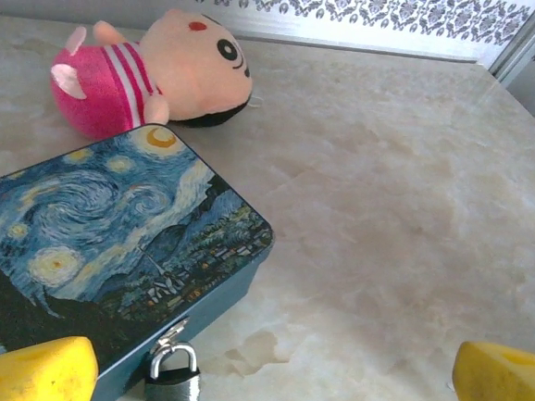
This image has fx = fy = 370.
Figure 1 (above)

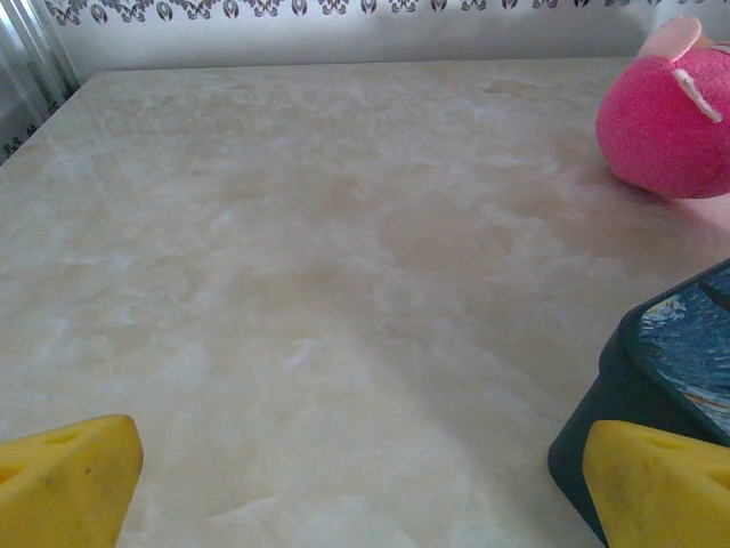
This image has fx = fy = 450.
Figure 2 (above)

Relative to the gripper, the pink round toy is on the right.
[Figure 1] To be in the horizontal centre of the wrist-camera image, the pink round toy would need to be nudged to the right.
